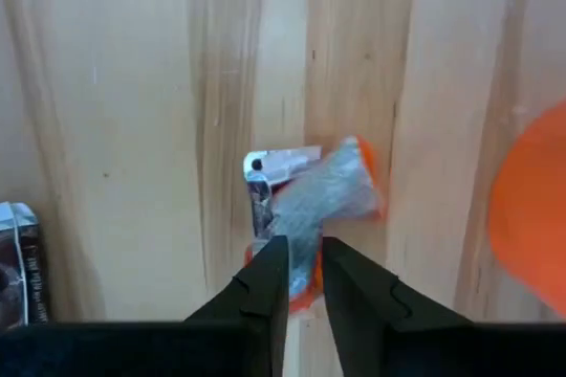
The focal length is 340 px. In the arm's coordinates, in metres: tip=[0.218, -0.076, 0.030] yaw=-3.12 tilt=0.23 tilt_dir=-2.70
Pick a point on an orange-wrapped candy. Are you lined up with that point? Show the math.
Orange-wrapped candy: at (320, 199)
Where the gripper would land: (300, 241)
Error right in the image ~ 0.008 m
Error up in the image ~ 0.013 m
Image right, in the arm's axes = (cos(yaw), sin(yaw)) = (cos(-3.12), sin(-3.12)) = (-1.000, -0.022)
Image up, in the arm's axes = (-sin(yaw), cos(yaw)) = (0.022, -1.000)
Move = error right * image right + error up * image up = 0.008 * (-1.000, -0.022) + 0.013 * (0.022, -1.000) = (-0.008, -0.013) m
Target = tip + move = (0.218, -0.076) + (-0.008, -0.013) = (0.210, -0.089) m
Length of the move = sqrt((-0.008)**2 + (-0.013)**2) = 0.015 m
Lined up (within 0.02 m)? 0.015 < 0.02, so yes
